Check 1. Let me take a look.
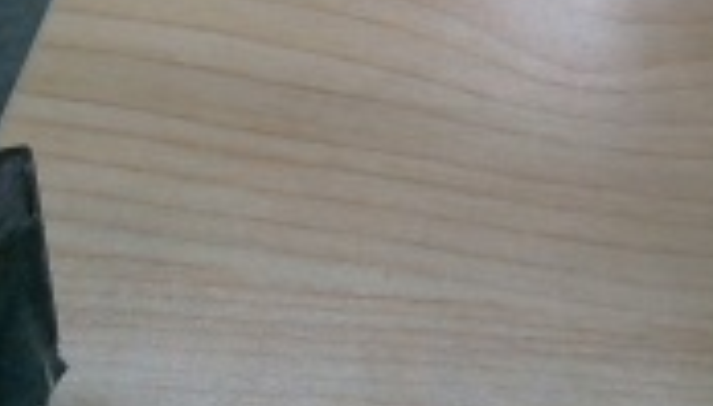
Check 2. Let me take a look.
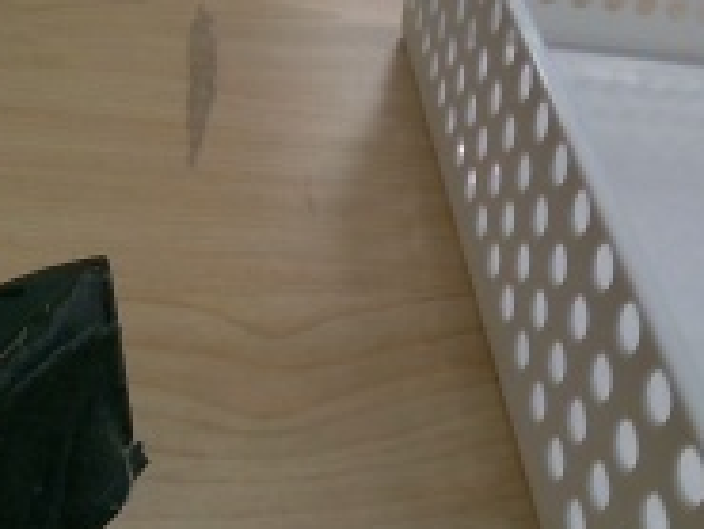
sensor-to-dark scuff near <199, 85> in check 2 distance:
0.286 m.
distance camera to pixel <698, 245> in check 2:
0.267 m.
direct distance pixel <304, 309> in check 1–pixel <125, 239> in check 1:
0.026 m.
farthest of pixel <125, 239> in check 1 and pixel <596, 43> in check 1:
Pixel <596, 43> in check 1.
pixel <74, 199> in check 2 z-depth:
0.241 m.
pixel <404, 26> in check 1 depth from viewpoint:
0.152 m.
